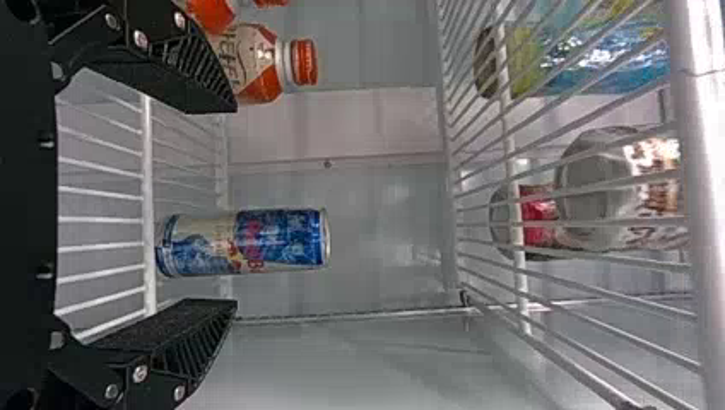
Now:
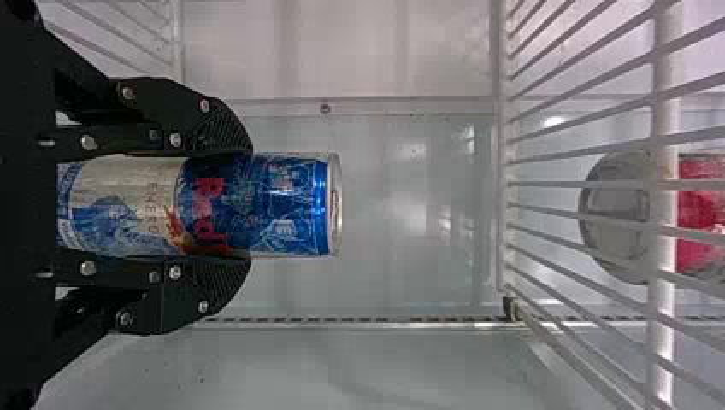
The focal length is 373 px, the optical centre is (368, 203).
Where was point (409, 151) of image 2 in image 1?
[389, 191]
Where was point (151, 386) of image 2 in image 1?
[225, 350]
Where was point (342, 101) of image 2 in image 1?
[340, 159]
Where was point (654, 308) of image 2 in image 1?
[516, 267]
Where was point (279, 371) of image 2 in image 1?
[307, 339]
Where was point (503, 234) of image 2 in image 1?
[456, 247]
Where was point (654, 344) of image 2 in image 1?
[517, 285]
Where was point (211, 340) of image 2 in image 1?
[254, 330]
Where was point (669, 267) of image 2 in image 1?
[520, 242]
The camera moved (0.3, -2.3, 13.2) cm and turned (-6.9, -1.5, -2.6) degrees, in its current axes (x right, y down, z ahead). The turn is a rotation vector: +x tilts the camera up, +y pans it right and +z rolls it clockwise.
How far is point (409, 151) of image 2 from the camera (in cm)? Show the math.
In image 1: (389, 191)
Lens distortion: small
Corrected for the turn = (389, 191) rotated by (6.9, 1.5, 2.6) degrees = (401, 147)
Disparity in x = 401 - 409 = -8 px, too small to triangulate
Estimated depth ~ 32.2 cm
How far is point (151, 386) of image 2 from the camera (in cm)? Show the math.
In image 1: (225, 350)
Lens distortion: small
Corrected for the turn = (225, 350) rotated by (6.9, 1.5, 2.6) degrees = (236, 293)
Disparity in y = 293 - 386 = -93 px
Pixels from centre = 293 - 203 = 90 px
Depth = (focal length * move down - pixels from centre * move ahead) / disparity = (373 * (-2.3) - 90 * 13.2) / (-93) = (-857.9 - 1188) / (-93) = -2045.9 / (-93) = 22.0 cm
